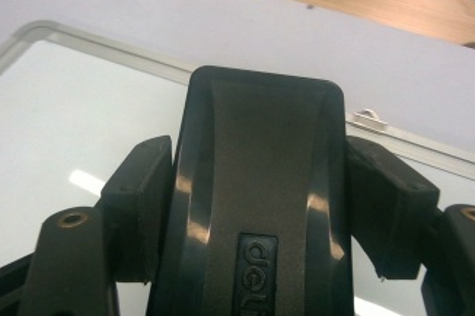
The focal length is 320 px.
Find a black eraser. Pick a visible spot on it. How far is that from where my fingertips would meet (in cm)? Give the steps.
Where the fingertips would meet: pixel (257, 181), depth ≈ 11.2 cm
Black eraser: pixel (260, 229), depth ≈ 7.5 cm
Forward = object depth - fingertip depth = 7.5 - 11.2 = -3.7 cm
Right of the fingertips ≈ -0.2 cm
Down from the fingertips ≈ 0.9 cm
Straight-line distance = √(forward² + right² + down²) = √((-3.7)² + (-0.2)² + 0.9²) = 3.8 cm
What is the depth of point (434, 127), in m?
0.20
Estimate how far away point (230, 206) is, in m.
0.08
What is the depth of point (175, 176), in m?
0.08
